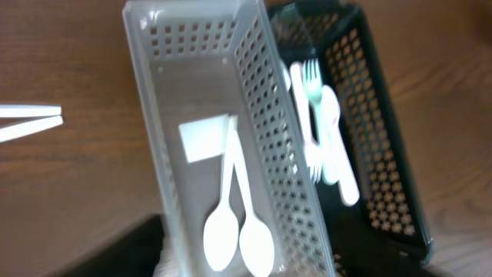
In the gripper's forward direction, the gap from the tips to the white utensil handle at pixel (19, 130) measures 150 millimetres.
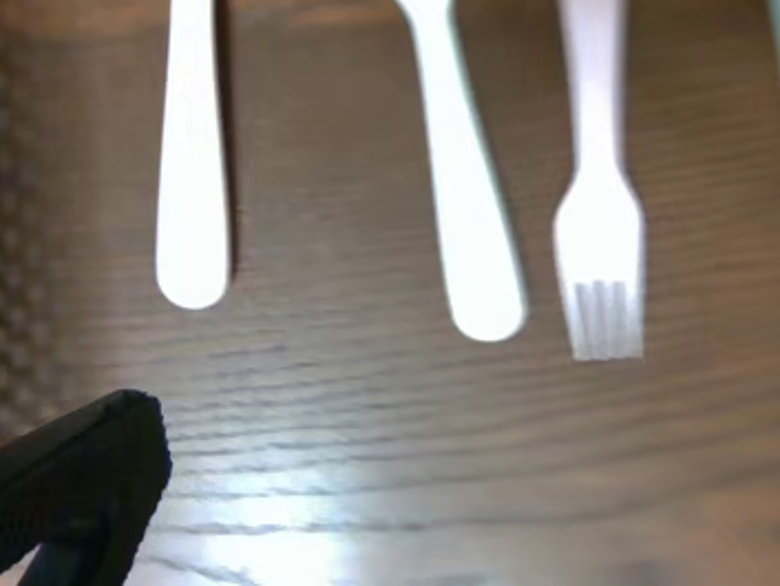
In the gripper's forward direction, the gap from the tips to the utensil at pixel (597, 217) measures 130 millimetres.
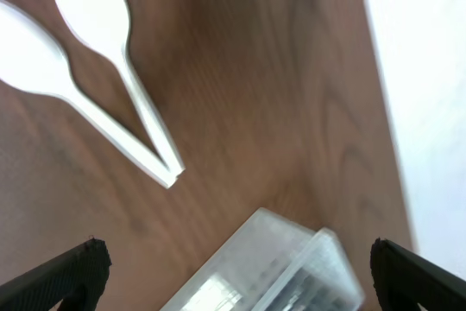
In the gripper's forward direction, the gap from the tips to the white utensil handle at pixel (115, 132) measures 122 millimetres.
